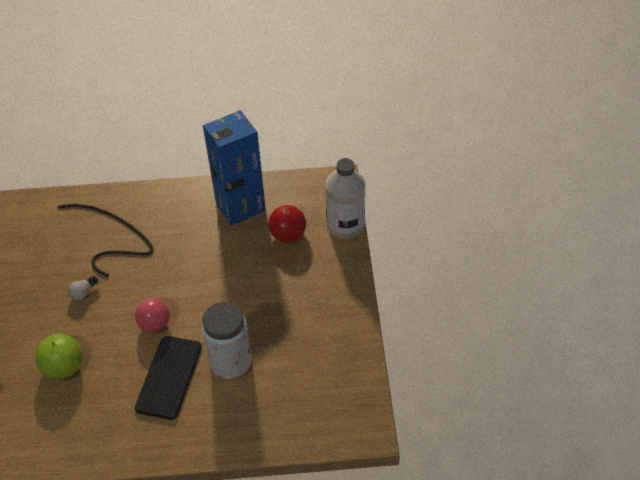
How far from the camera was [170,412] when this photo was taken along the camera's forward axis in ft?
4.516

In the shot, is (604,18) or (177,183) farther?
(604,18)

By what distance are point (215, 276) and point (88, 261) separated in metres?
0.231

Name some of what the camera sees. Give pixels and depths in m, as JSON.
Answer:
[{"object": "jar", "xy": [226, 340], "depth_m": 1.334}, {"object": "box", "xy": [235, 167], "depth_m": 1.517}]

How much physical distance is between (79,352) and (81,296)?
130 mm

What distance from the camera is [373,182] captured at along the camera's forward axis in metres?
2.597

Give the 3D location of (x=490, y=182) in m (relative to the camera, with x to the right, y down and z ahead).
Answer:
(0.495, -0.167, 2.587)

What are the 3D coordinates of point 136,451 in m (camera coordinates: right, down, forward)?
(-0.277, 0.319, 1.346)

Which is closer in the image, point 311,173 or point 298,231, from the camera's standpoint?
point 298,231

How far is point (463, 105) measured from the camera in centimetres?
279.4

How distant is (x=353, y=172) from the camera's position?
1502 mm

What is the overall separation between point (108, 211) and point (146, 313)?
288mm

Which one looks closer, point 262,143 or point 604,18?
point 262,143

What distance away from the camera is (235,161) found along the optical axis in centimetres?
150.7

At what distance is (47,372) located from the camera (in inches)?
54.62

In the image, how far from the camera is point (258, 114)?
2.789 m

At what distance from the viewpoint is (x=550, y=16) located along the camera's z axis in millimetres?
3065

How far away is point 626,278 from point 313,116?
1.050 m
